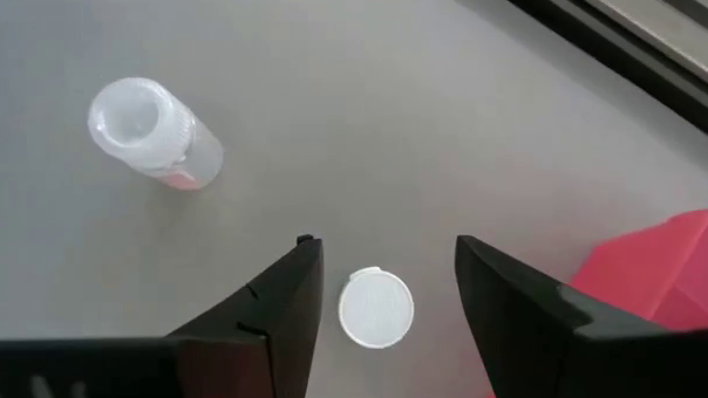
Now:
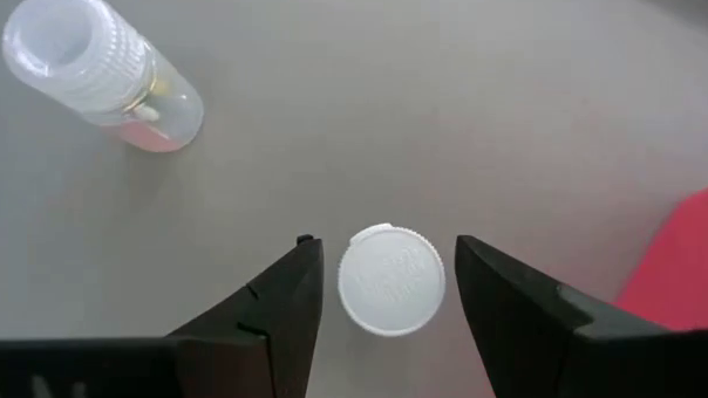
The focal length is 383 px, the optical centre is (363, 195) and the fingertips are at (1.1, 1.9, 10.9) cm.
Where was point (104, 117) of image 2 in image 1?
[156, 171]
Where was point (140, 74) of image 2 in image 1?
[186, 141]
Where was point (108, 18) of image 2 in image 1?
[169, 103]
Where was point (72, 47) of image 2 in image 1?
[139, 124]
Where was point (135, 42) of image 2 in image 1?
[186, 119]
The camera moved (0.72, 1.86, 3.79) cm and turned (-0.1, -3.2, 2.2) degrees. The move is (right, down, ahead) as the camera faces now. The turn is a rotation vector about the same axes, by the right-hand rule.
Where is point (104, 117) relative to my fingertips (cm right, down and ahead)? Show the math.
Match in image 1: (156, 171)
Lens distortion: small
Without the rotation = (156, 171) rotated by (0.1, 3.2, -2.2) degrees = (182, 178)
Shift in x = 182 - 104 = 78 px
Pixels from centre = 182 - 363 = -181 px
Depth = (focal length × move right - pixels from centre × move ahead) / shift = (383 × 0.72 - (-181) × 3.79) / 78 = (275.76 - (-685.99)) / 78 = 961.75 / 78 = 12.3 cm
Right of the camera = (x - centre x) × depth / focal length = (104 - 363) × 12.3 / 383 = -8.3 cm
Down from the camera = (y - centre y) × depth / focal length = (117 - 195) × 12.3 / 383 = -2.5 cm
Offset = (right, down, depth) - fingertips = (-8.3, -2.5, 12.3) - (1.1, 1.9, 10.9) = (-9.4, -4.4, 1.4) cm
Would the fingertips close on that exact spot? no
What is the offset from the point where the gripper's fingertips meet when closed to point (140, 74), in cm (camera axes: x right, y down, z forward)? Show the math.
Match in image 1: (186, 141)
Lens distortion: small
Without the rotation = (186, 141) rotated by (0.1, 3.2, -2.2) degrees = (209, 148)
Shift in y = 148 - 74 = 74 px
Pixels from centre = 148 - 195 = -47 px
Depth = (focal length × move down - pixels from centre × move ahead) / shift = (383 × 1.86 - (-47) × 3.79) / 74 = (712.38 - (-178.13)) / 74 = 890.51 / 74 = 12.0 cm
Right of the camera ≈ -7.1 cm
Down from the camera ≈ -3.9 cm
Offset = (right, down, depth) - fingertips = (-7.1, -3.9, 12.0) - (1.1, 1.9, 10.9) = (-8.2, -5.8, 1.1) cm
Would the fingertips close on that exact spot? no
